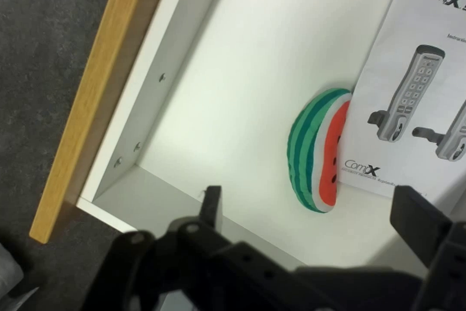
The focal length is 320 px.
Input: Determine the physical width of the watermelon toy. In m, please. Number only.
Output: 0.047
Input: Longest visible extent of the watermelon toy (m)? Number only.
Output: 0.121
Input: Estimate the distance that separates the watermelon toy seen at x=317, y=128 and the white rectangular wooden-fronted drawer seen at x=238, y=58. In m, please. Number only.
Output: 0.109
